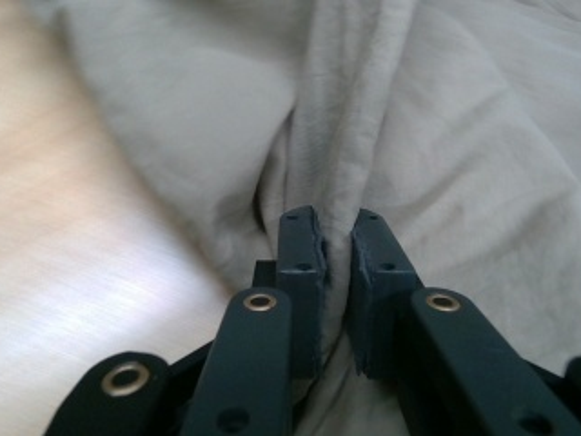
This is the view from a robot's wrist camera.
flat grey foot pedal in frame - False
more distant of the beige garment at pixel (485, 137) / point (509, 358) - The beige garment at pixel (485, 137)
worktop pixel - (13, 237)
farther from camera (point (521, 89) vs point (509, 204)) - Point (521, 89)
